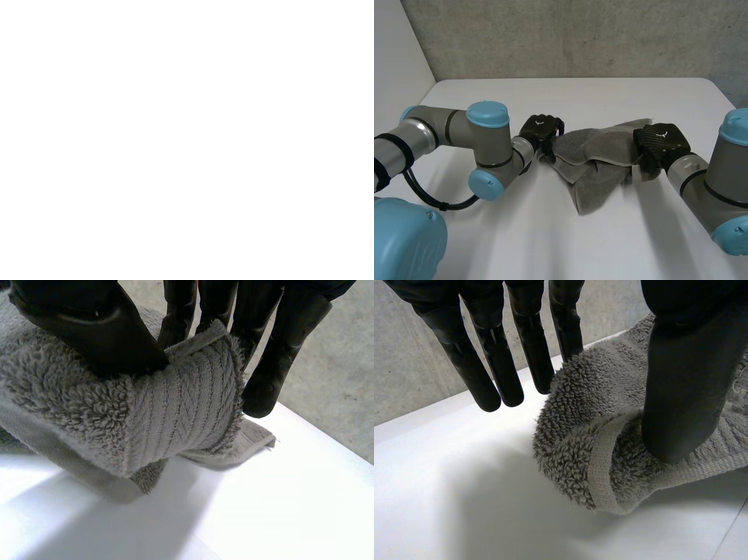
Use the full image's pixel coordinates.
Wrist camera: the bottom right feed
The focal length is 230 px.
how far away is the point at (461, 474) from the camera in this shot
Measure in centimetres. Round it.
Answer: Approximately 22 centimetres.
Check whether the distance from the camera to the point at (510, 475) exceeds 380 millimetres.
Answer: Nope.
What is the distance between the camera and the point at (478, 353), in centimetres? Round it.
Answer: Approximately 54 centimetres.
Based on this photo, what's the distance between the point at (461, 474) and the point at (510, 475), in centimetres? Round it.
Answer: Approximately 5 centimetres.
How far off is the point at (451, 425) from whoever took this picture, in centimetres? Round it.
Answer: Approximately 32 centimetres.
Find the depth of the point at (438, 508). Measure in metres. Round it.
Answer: Approximately 0.18 metres.
